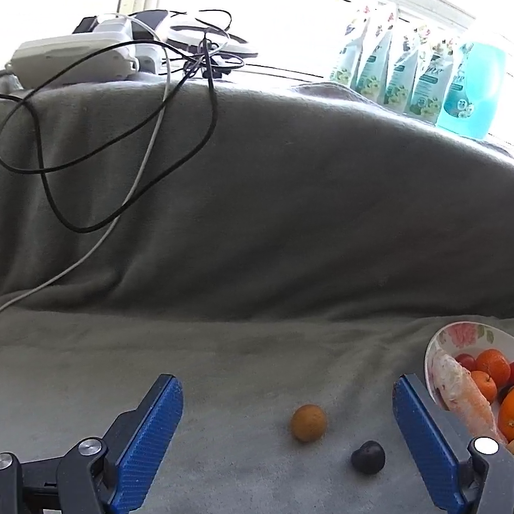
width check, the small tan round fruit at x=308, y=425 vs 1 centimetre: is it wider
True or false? true
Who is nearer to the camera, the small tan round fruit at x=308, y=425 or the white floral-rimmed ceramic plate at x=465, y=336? small tan round fruit
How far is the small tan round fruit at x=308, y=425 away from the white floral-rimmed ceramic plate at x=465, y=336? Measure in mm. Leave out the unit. 199
